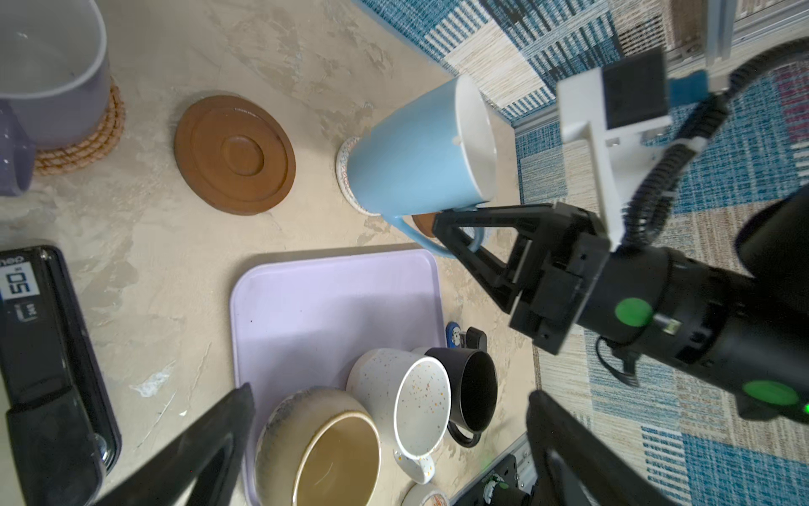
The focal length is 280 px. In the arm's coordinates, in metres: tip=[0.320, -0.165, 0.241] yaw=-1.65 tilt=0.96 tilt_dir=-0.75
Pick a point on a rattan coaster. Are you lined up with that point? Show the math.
Rattan coaster: at (63, 160)
Where the gripper would land, going straight down: (218, 349)
Error right in the picture ≈ -0.117 m
Error up in the picture ≈ 0.129 m
Picture right, in the arm's axes = (cos(yaw), sin(yaw)) = (cos(-1.65), sin(-1.65)) = (-0.079, -0.997)
Picture up, in the arm's axes = (-sin(yaw), cos(yaw)) = (0.997, -0.079)
Move = error right × picture right + error up × picture up = -0.117 × (-0.079, -0.997) + 0.129 × (0.997, -0.079) = (0.138, 0.106) m
Goal = tip + move = (0.320, -0.165) + (0.138, 0.106) = (0.458, -0.059) m
Distance to move = √(0.138² + 0.106²) = 0.174 m
Lined up (within 0.02 m)? 0.174 ≥ 0.02, so no
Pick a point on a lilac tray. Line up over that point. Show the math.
Lilac tray: at (313, 311)
Where the gripper would land, going straight down: (218, 349)
Error right in the picture ≈ 0.090 m
Error up in the picture ≈ 0.032 m
Picture right, in the arm's axes = (cos(yaw), sin(yaw)) = (cos(-1.65), sin(-1.65)) = (-0.079, -0.997)
Picture up, in the arm's axes = (-sin(yaw), cos(yaw)) = (0.997, -0.079)
Move = error right × picture right + error up × picture up = 0.090 × (-0.079, -0.997) + 0.032 × (0.997, -0.079) = (0.025, -0.092) m
Goal = tip + move = (0.320, -0.165) + (0.025, -0.092) = (0.345, -0.257) m
Distance to move = √(0.025² + (-0.092)²) = 0.095 m
Lined up to begin with (within 0.02 m)? 0.095 ≥ 0.02, so no
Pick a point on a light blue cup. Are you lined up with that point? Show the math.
Light blue cup: at (422, 165)
Where the gripper would land, going straight down: (218, 349)
Error right in the picture ≈ 0.064 m
Error up in the picture ≈ 0.117 m
Picture right, in the arm's axes = (cos(yaw), sin(yaw)) = (cos(-1.65), sin(-1.65)) = (-0.079, -0.997)
Picture up, in the arm's axes = (-sin(yaw), cos(yaw)) = (0.997, -0.079)
Move = error right × picture right + error up × picture up = 0.064 × (-0.079, -0.997) + 0.117 × (0.997, -0.079) = (0.112, -0.073) m
Goal = tip + move = (0.320, -0.165) + (0.112, -0.073) = (0.432, -0.238) m
Distance to move = √(0.112² + (-0.073)²) = 0.134 m
Lined up (within 0.02 m)? 0.134 ≥ 0.02, so no
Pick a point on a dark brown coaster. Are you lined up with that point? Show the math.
Dark brown coaster: at (234, 155)
Where the gripper would land, going straight down: (218, 349)
Error right in the picture ≈ -0.010 m, after correcting for the viewing angle (in raw pixels, the point is right of the landing spot)
Error up in the picture ≈ 0.172 m
Picture right, in the arm's axes = (cos(yaw), sin(yaw)) = (cos(-1.65), sin(-1.65)) = (-0.079, -0.997)
Picture up, in the arm's axes = (-sin(yaw), cos(yaw)) = (0.997, -0.079)
Move = error right × picture right + error up × picture up = -0.010 × (-0.079, -0.997) + 0.172 × (0.997, -0.079) = (0.172, -0.004) m
Goal = tip + move = (0.320, -0.165) + (0.172, -0.004) = (0.492, -0.169) m
Distance to move = √(0.172² + (-0.004)²) = 0.172 m
Lined up (within 0.02 m)? 0.172 ≥ 0.02, so no
